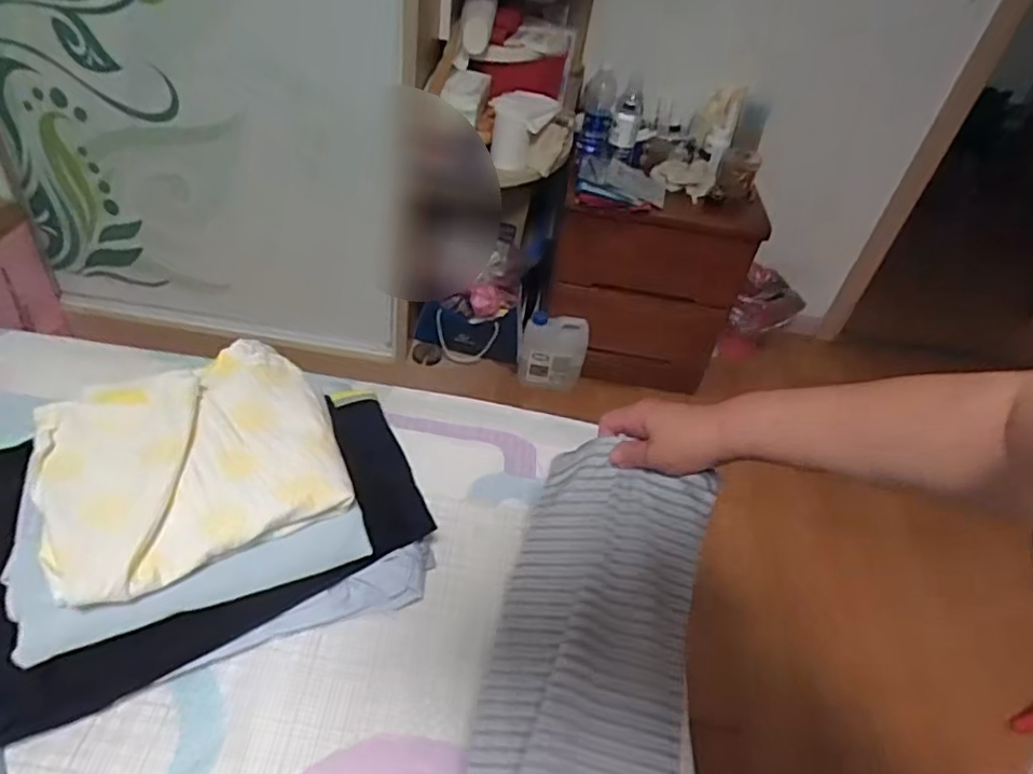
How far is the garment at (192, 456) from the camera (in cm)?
56.2
